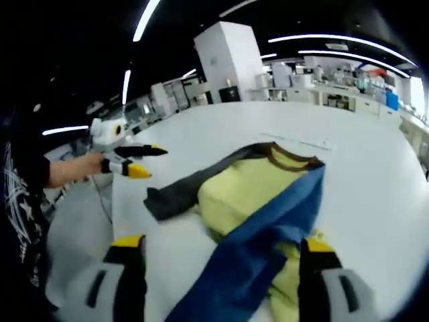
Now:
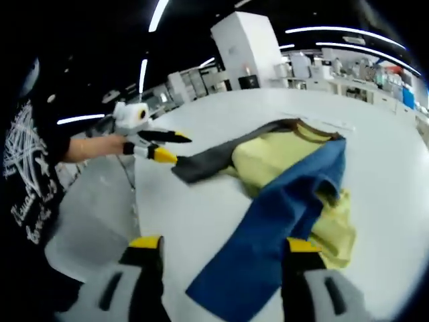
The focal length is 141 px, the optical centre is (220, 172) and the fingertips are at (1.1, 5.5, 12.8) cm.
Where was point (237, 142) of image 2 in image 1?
[206, 175]
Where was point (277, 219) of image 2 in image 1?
[237, 273]
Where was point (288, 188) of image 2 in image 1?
[249, 242]
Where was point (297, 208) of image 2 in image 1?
[256, 264]
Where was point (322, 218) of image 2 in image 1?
[284, 271]
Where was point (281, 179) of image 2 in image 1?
[243, 230]
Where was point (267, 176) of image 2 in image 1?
[231, 222]
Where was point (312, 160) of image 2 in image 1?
[282, 201]
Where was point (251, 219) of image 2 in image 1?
[214, 266]
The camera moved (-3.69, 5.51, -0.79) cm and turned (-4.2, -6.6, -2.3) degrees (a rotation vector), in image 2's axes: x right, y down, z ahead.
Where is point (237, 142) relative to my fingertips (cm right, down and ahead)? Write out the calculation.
Same point in image 1: (206, 175)
Lens distortion: small
With the camera's turn undone = (206, 175) rotated by (4.2, 6.6, 2.3) degrees = (222, 164)
Shift in y = 164 - 142 = 22 px
Pixels from centre = 164 - 172 = -8 px
Depth = (focal length * move down - pixels from centre * move ahead) / shift = (141 * 5.51 - (-8) * (-0.79)) / 22 = (776.91 - 6.32) / 22 = 770.59 / 22 = 35.0 cm
Right of the camera = (x - centre x) * depth / focal length = (237 - 220) * 35.0 / 141 = 4.2 cm
Down from the camera = (y - centre y) * depth / focal length = (142 - 172) * 35.0 / 141 = -7.4 cm
From the fingertips = (right, down, depth) - fingertips = (4.2, -7.4, 35.0) - (1.1, 5.5, 12.8) = (3.1, -12.9, 22.2) cm
Would closing now pinch that exact spot? no
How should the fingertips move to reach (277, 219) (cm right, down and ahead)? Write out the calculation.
Same point in image 1: (237, 273)
Lens distortion: too large to triangulate
Depth ≈ 14.5 cm
Right of the camera ≈ 6.5 cm
Down from the camera ≈ 5.4 cm
From the fingertips = (right, down, depth) - fingertips = (6.5, 5.4, 14.5) - (1.1, 5.5, 12.8) = (5.4, -0.1, 1.7) cm
Would closing now pinch that exact spot? no
